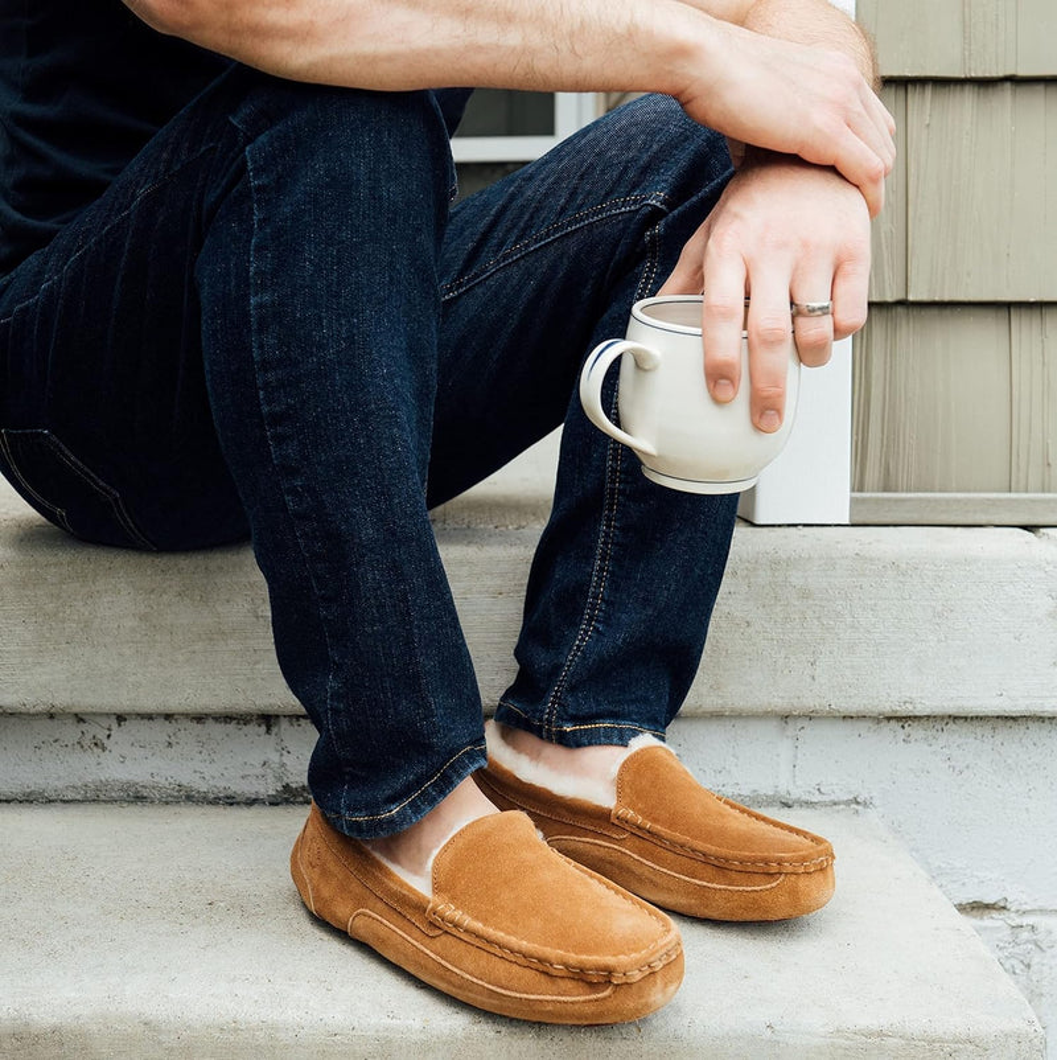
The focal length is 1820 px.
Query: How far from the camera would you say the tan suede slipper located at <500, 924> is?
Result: 3.8 feet
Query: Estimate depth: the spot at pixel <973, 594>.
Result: 4.9 feet
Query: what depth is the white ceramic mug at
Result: 3.7 feet
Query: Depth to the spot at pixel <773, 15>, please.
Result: 4.3 feet
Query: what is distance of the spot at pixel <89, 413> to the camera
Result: 4.3 feet
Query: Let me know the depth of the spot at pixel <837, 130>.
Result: 3.9 feet
